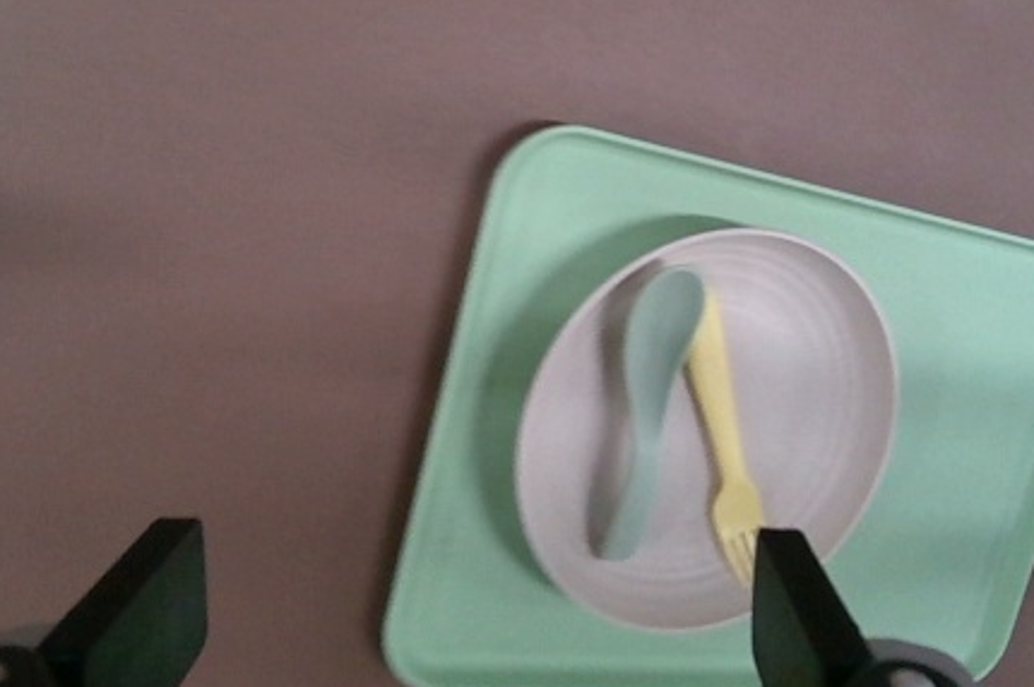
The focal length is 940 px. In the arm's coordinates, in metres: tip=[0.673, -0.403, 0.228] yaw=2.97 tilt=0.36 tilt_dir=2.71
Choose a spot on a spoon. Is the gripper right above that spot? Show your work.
Spoon: pixel (667, 311)
Spot straight below the gripper: (320, 289)
Gap right in the image ~ 0.143 m
Gap up in the image ~ -0.019 m
Image right, in the arm's axes = (cos(yaw), sin(yaw)) = (cos(2.97), sin(2.97)) = (-0.985, 0.171)
Image up, in the arm's axes = (-sin(yaw), cos(yaw)) = (-0.171, -0.985)
Move = gap right * image right + gap up * image up = 0.143 * (-0.985, 0.171) + (-0.019) * (-0.171, -0.985) = (-0.138, 0.043) m
Goal = tip + move = (0.673, -0.403) + (-0.138, 0.043) = (0.535, -0.360) m
Distance to move = sqrt((-0.138)**2 + 0.043**2) = 0.145 m
Lined up (within 0.02 m)? 0.145 >= 0.02, so no
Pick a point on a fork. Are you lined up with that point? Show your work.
Fork: pixel (737, 505)
Spot straight below the gripper: (320, 289)
Gap right in the image ~ 0.187 m
Gap up in the image ~ -0.123 m
Image right, in the arm's axes = (cos(yaw), sin(yaw)) = (cos(2.97), sin(2.97)) = (-0.985, 0.171)
Image up, in the arm's axes = (-sin(yaw), cos(yaw)) = (-0.171, -0.985)
Move = gap right * image right + gap up * image up = 0.187 * (-0.985, 0.171) + (-0.123) * (-0.171, -0.985) = (-0.163, 0.153) m
Goal = tip + move = (0.673, -0.403) + (-0.163, 0.153) = (0.510, -0.250) m
Distance to move = sqrt((-0.163)**2 + 0.153**2) = 0.224 m
Lined up (within 0.02 m)? 0.224 >= 0.02, so no
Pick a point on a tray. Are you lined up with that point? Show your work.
Tray: pixel (999, 318)
Spot straight below the gripper: (320, 289)
Gap right in the image ~ 0.353 m
Gap up in the image ~ -0.052 m
Image right, in the arm's axes = (cos(yaw), sin(yaw)) = (cos(2.97), sin(2.97)) = (-0.985, 0.171)
Image up, in the arm's axes = (-sin(yaw), cos(yaw)) = (-0.171, -0.985)
Move = gap right * image right + gap up * image up = 0.353 * (-0.985, 0.171) + (-0.052) * (-0.171, -0.985) = (-0.339, 0.112) m
Goal = tip + move = (0.673, -0.403) + (-0.339, 0.112) = (0.334, -0.291) m
Distance to move = sqrt((-0.339)**2 + 0.112**2) = 0.357 m
Lined up (within 0.02 m)? 0.357 >= 0.02, so no
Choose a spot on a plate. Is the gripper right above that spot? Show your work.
Plate: pixel (811, 359)
Spot straight below the gripper: (320, 289)
Gap right in the image ~ 0.228 m
Gap up in the image ~ -0.055 m
Image right, in the arm's axes = (cos(yaw), sin(yaw)) = (cos(2.97), sin(2.97)) = (-0.985, 0.171)
Image up, in the arm's axes = (-sin(yaw), cos(yaw)) = (-0.171, -0.985)
Move = gap right * image right + gap up * image up = 0.228 * (-0.985, 0.171) + (-0.055) * (-0.171, -0.985) = (-0.215, 0.093) m
Goal = tip + move = (0.673, -0.403) + (-0.215, 0.093) = (0.458, -0.310) m
Distance to move = sqrt((-0.215)**2 + 0.093**2) = 0.234 m
Lined up (within 0.02 m)? 0.234 >= 0.02, so no
